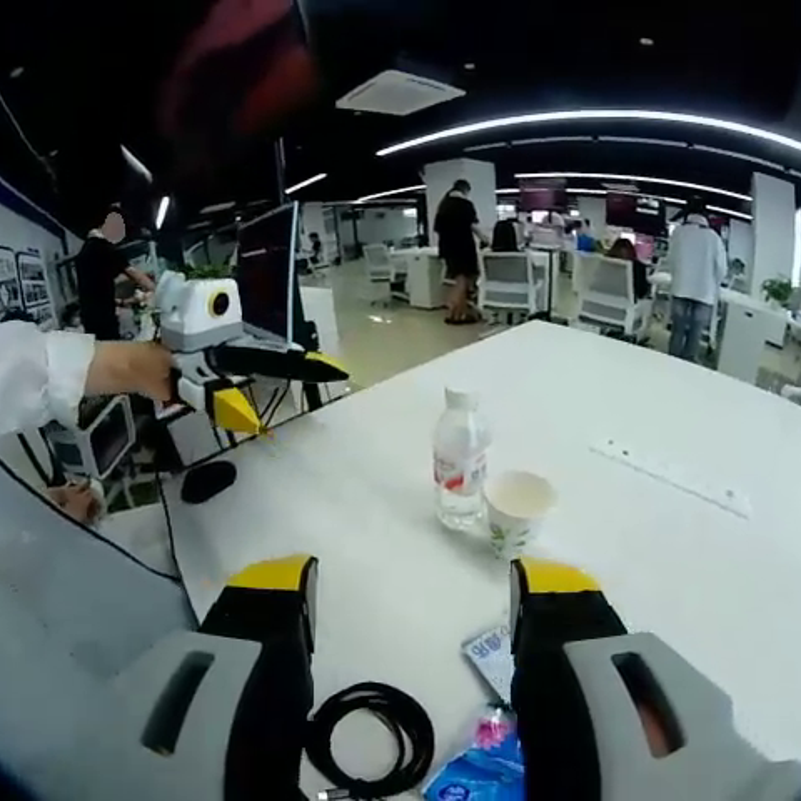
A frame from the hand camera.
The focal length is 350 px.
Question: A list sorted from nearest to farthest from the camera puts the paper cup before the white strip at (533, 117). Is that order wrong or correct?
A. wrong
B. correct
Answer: B

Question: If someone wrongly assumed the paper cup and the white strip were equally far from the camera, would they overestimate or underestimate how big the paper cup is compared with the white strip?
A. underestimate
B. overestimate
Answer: B

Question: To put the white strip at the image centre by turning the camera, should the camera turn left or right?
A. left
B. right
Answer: B

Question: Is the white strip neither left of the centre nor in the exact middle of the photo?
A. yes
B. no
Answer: A

